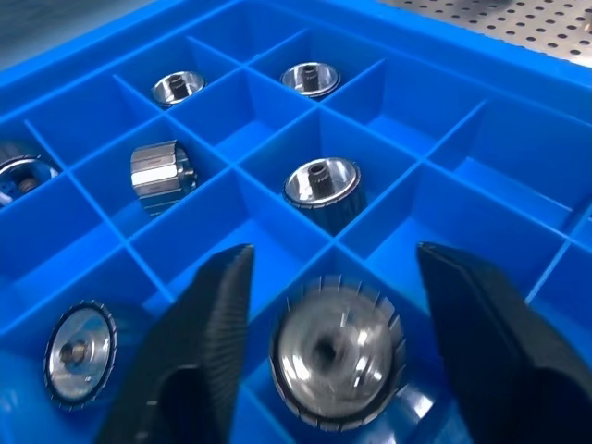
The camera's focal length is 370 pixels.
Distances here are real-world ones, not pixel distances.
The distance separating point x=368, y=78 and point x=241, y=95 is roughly 2.8 in.
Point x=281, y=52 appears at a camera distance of 8.2 in.
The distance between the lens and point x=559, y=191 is 6.2 in.
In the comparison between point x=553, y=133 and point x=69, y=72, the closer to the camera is point x=553, y=133.
